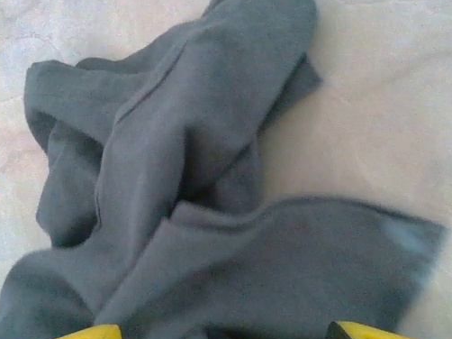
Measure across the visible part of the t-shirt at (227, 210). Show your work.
True size ≈ 19.4 cm
Opposite edges: (48, 172), (436, 255)
Size in pixels = √((436 - 48)² + (255 - 172)²) = 397 px
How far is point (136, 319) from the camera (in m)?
0.132
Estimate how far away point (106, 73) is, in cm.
18.6
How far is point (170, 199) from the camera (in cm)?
13.6
